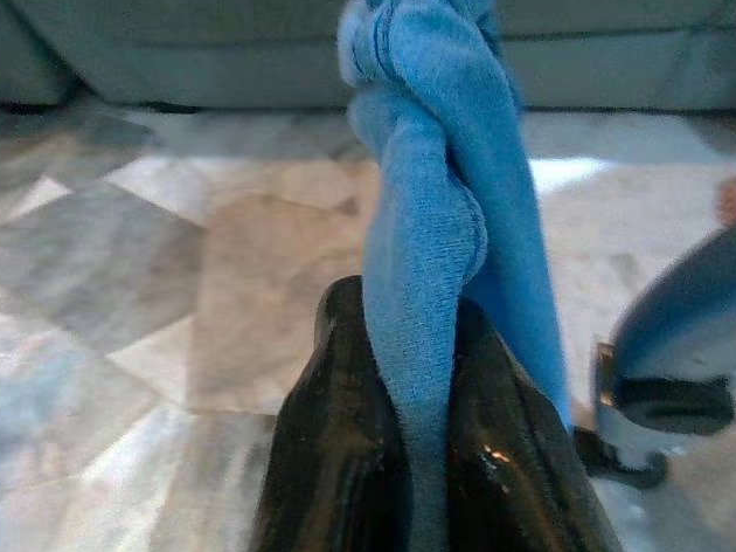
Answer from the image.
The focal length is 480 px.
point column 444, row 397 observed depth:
6.3 centimetres
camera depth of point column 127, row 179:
103.5 centimetres
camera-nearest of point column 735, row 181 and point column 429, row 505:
point column 429, row 505
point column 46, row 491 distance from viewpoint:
71.6 centimetres
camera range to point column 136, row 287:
88.9 centimetres
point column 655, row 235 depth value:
84.6 centimetres
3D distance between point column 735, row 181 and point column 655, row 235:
21.6 centimetres
